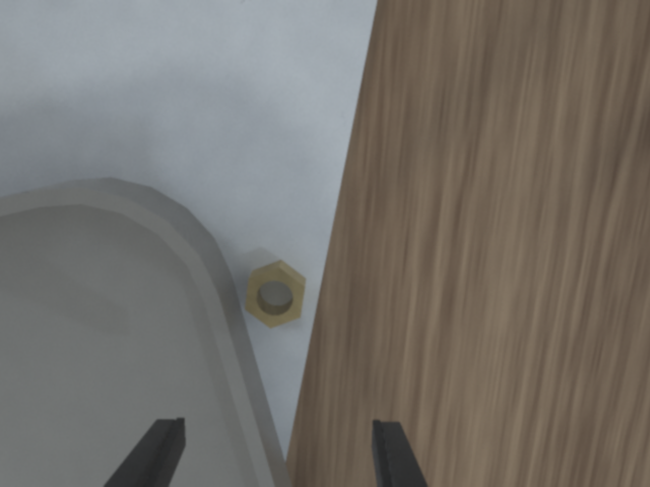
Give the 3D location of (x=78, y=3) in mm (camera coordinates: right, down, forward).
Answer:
(-65, -64, 155)

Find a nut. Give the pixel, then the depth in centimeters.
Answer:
(268, 309), 16.9 centimeters

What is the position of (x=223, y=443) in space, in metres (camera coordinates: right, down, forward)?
(-0.031, 0.062, 0.182)

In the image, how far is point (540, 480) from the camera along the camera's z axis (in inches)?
7.51

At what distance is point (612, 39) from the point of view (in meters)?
0.159

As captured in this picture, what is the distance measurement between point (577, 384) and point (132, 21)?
0.552 feet

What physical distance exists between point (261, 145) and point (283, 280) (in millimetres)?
38

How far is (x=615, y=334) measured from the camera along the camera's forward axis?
7.03 inches

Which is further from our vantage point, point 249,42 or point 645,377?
point 645,377

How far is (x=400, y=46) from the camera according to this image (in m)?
0.159

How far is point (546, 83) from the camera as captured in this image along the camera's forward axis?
0.161m

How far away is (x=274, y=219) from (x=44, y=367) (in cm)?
8.3

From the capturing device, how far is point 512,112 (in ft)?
0.536

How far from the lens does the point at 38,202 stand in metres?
0.146

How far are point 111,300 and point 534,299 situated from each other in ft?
0.413

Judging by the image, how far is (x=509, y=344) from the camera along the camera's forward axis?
0.589ft
